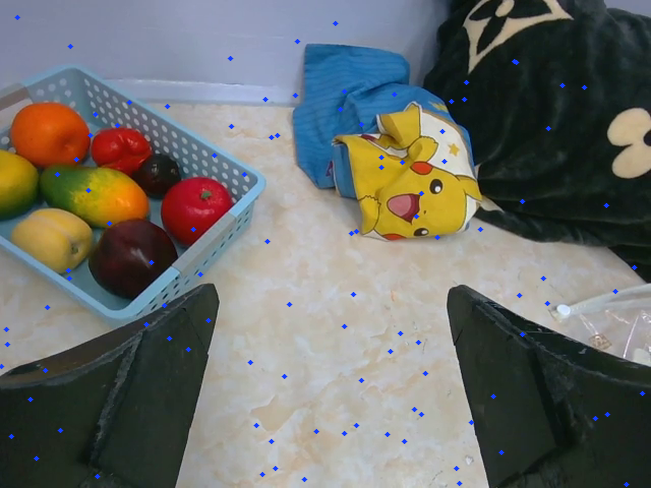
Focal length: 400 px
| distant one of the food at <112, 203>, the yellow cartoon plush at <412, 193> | the yellow cartoon plush |
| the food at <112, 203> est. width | 63 mm |
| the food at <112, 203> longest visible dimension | 106 mm |
